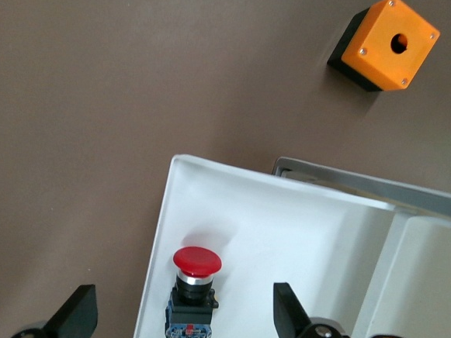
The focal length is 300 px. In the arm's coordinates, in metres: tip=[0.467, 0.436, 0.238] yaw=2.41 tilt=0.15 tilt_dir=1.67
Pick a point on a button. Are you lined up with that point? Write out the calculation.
Button: pixel (189, 303)
Spot straight below the gripper: (178, 231)
Error right in the picture ≈ 0.006 m
Error up in the picture ≈ -0.051 m
Picture right, in the arm's axes = (cos(yaw), sin(yaw)) = (cos(2.41), sin(2.41)) = (-0.744, 0.668)
Picture up, in the arm's axes = (-sin(yaw), cos(yaw)) = (-0.668, -0.744)
Move = error right * picture right + error up * picture up = 0.006 * (-0.744, 0.668) + (-0.051) * (-0.668, -0.744) = (0.030, 0.042) m
Target = tip + move = (0.467, 0.436) + (0.030, 0.042) = (0.497, 0.478) m
Distance to move = sqrt(0.030^2 + 0.042^2) = 0.052 m
Lined up (within 0.02 m)? 0.052 >= 0.02, so no
